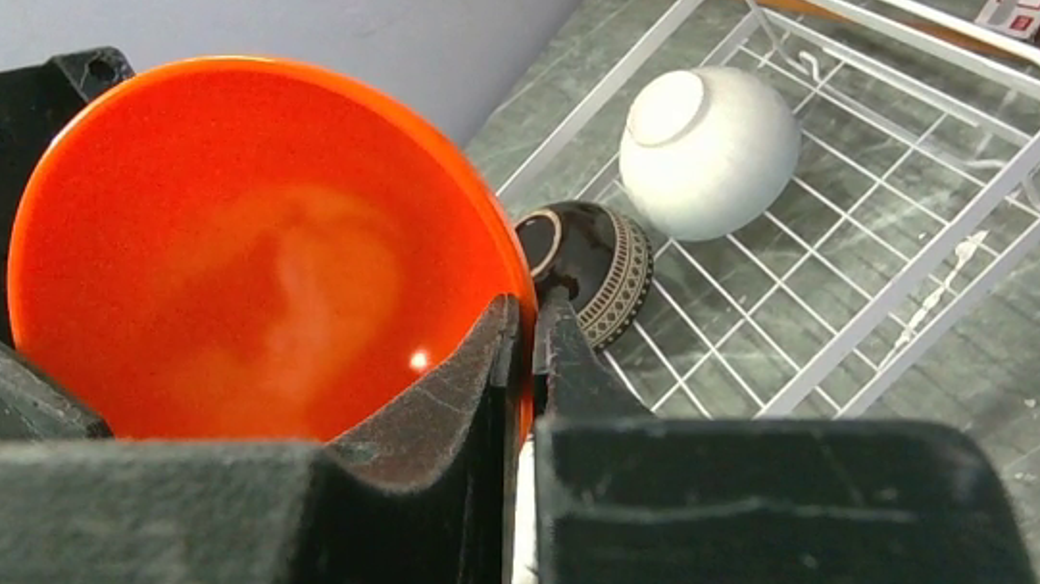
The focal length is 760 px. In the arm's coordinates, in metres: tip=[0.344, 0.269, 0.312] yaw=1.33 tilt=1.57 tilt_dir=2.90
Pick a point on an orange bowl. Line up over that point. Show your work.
Orange bowl: pixel (252, 246)
Where the gripper would land: (548, 306)
Error right in the image ≈ -0.064 m
Error up in the image ≈ 0.025 m
Image right, in the arm's axes = (cos(yaw), sin(yaw)) = (cos(1.33), sin(1.33)) = (0.238, 0.971)
Image up, in the arm's axes = (-sin(yaw), cos(yaw)) = (-0.971, 0.238)
Move = error right · image right + error up · image up = -0.064 · (0.238, 0.971) + 0.025 · (-0.971, 0.238) = (-0.040, -0.056) m
Goal = tip + move = (0.344, 0.269) + (-0.040, -0.056) = (0.304, 0.213) m
Length of the move = √((-0.040)² + (-0.056)²) = 0.069 m
Lined up to begin with (within 0.02 m)? 0.069 ≥ 0.02, so no
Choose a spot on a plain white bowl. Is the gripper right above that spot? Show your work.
Plain white bowl: pixel (710, 148)
Where the gripper would land: (548, 306)
Error right in the image ≈ -0.044 m (measured in the arm's xy plane; from this camera angle, the point appears right of the landing spot)
Error up in the image ≈ 0.229 m
Image right, in the arm's axes = (cos(yaw), sin(yaw)) = (cos(1.33), sin(1.33)) = (0.238, 0.971)
Image up, in the arm's axes = (-sin(yaw), cos(yaw)) = (-0.971, 0.238)
Move = error right · image right + error up · image up = -0.044 · (0.238, 0.971) + 0.229 · (-0.971, 0.238) = (-0.233, 0.012) m
Goal = tip + move = (0.344, 0.269) + (-0.233, 0.012) = (0.111, 0.281) m
Length of the move = √((-0.233)² + 0.012²) = 0.233 m
Lined up (within 0.02 m)? 0.233 ≥ 0.02, so no
